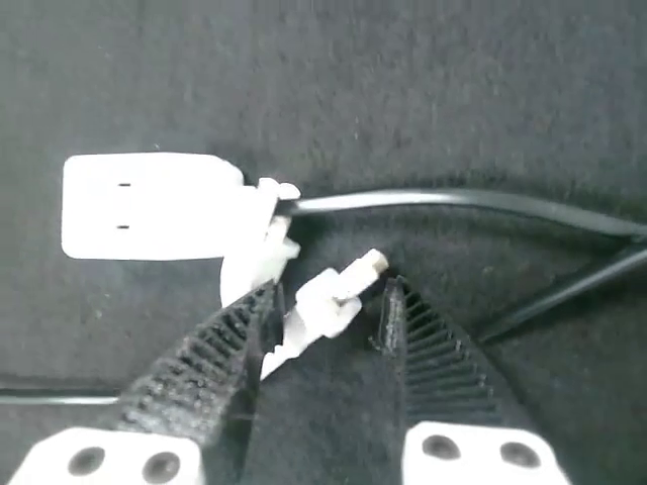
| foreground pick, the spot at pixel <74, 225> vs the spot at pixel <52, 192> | The spot at pixel <74, 225> |
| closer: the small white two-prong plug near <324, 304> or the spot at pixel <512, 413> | The spot at pixel <512, 413> |
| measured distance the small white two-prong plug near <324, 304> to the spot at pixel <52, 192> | 109mm |
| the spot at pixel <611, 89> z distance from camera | 117mm |
